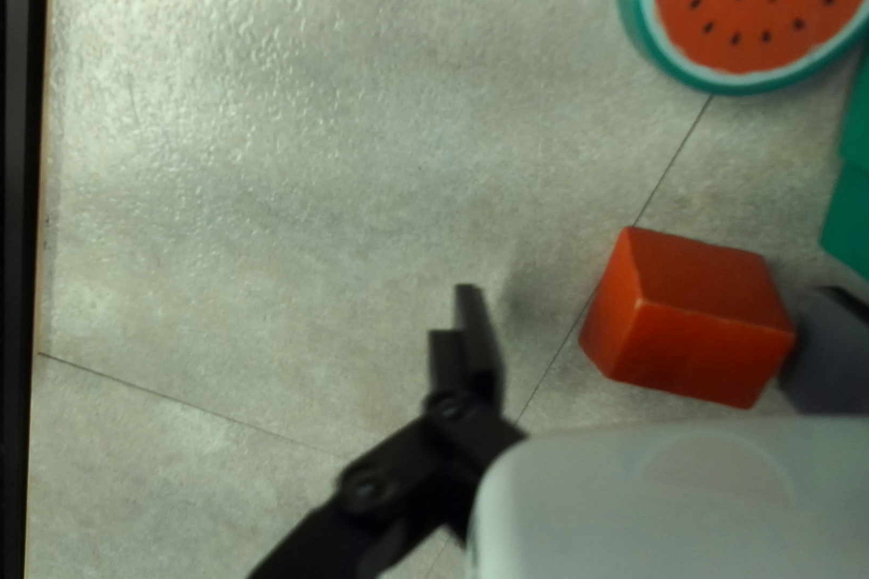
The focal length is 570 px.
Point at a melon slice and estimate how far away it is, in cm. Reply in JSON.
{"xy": [758, 27], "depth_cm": 11.9}
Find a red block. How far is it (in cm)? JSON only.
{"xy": [692, 319], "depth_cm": 13.9}
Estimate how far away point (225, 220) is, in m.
0.175
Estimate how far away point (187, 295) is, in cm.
18.9
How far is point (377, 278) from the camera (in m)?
0.178
